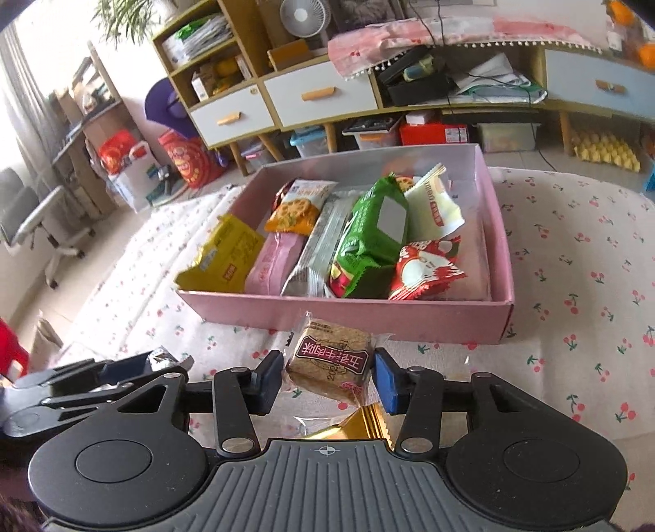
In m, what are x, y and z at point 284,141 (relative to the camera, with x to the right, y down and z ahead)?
(-0.174, -0.556, 1.110)

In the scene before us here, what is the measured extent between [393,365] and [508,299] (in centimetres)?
9.0

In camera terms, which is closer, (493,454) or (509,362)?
(493,454)

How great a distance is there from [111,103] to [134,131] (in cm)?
27.3

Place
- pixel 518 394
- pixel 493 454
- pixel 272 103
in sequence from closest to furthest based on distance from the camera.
pixel 493 454
pixel 518 394
pixel 272 103

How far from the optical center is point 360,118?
3.089 feet

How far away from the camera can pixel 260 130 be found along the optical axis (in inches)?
40.67

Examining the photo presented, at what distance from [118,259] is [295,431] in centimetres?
44.6

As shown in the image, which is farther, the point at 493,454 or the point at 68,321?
the point at 68,321

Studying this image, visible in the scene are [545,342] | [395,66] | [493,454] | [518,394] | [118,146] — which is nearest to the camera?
[493,454]

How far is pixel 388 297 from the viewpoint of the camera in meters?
0.18

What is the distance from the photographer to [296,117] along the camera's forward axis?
37.41 inches

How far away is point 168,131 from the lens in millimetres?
1204

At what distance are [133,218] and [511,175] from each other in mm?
1915

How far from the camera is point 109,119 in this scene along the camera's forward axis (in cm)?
133.0

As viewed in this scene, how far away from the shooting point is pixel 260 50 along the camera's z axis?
82.8 centimetres

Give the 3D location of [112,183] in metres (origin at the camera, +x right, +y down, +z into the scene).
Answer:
(-1.302, -0.593, 1.440)

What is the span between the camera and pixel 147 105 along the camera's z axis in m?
1.01

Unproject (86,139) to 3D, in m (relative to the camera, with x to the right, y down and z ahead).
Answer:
(-1.459, -0.861, 1.261)

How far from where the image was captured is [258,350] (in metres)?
0.23

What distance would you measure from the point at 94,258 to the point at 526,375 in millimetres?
1992

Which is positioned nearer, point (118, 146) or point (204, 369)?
point (204, 369)

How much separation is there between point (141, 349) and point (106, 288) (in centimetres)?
20.3
